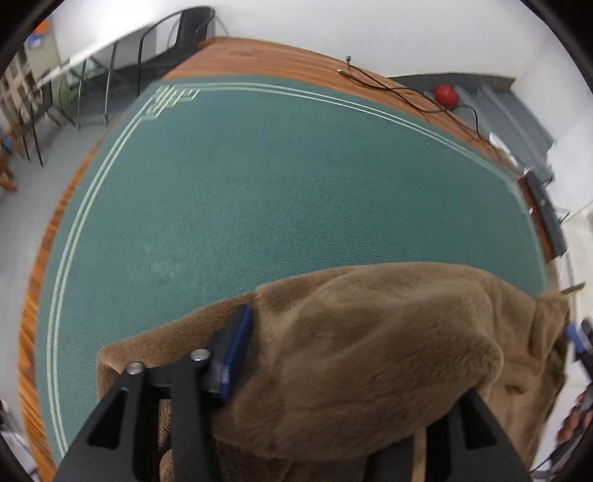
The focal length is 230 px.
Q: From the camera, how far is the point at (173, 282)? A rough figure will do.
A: 151 millimeters.
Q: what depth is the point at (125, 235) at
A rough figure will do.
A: 157 millimeters.
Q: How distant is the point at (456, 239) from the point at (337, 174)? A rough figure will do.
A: 153 millimeters.
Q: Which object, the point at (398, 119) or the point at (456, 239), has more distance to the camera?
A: The point at (398, 119).
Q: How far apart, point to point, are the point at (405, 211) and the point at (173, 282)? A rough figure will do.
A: 219 millimeters.
